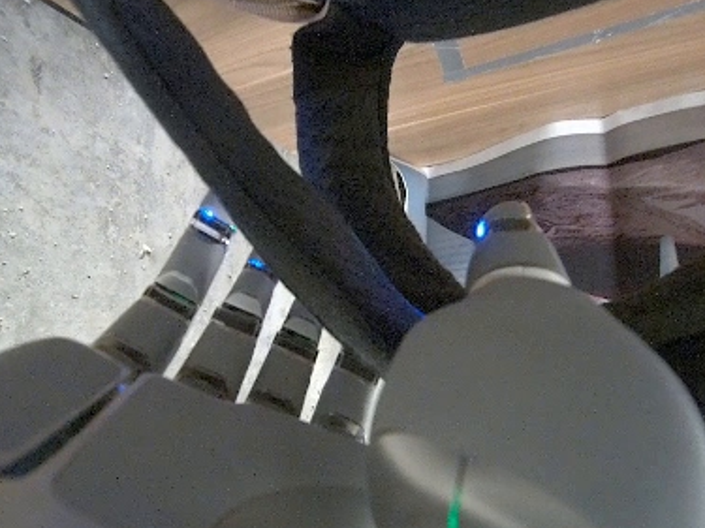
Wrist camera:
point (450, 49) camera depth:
37.8 cm
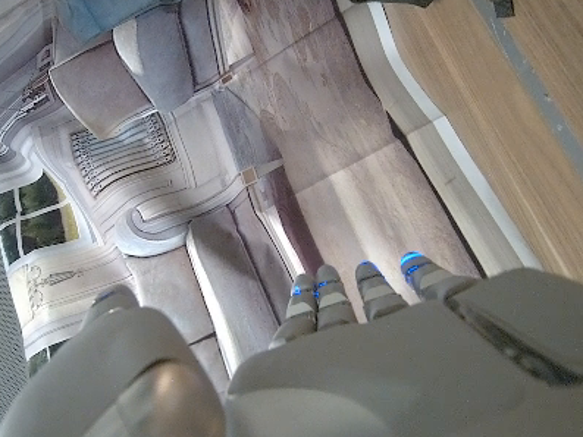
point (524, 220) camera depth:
40.2 cm
